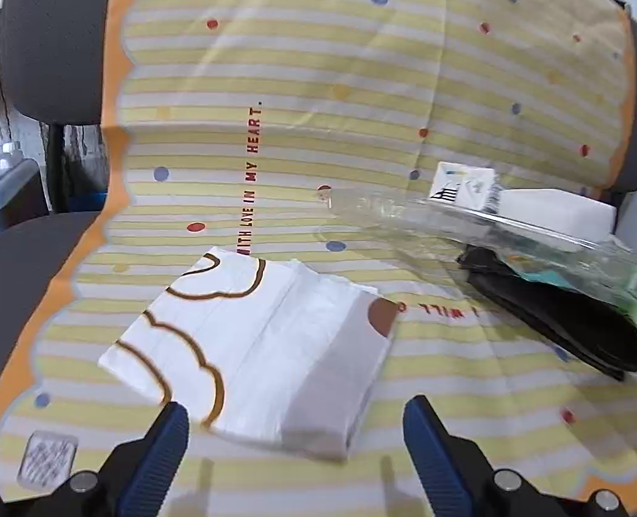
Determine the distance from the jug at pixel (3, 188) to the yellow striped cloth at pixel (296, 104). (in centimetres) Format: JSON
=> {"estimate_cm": 65.4}
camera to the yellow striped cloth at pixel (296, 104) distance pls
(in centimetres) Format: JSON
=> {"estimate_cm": 31.0}
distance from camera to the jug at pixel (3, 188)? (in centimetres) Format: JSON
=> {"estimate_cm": 55.2}
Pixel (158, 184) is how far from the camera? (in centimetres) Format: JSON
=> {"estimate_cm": 33.8}
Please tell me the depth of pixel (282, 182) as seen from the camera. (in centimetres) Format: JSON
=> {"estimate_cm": 35.7}
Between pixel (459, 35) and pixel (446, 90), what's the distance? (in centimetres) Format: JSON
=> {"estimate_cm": 5.7}
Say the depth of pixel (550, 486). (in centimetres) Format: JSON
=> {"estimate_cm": 13.6}
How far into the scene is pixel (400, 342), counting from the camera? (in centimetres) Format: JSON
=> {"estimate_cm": 20.7}
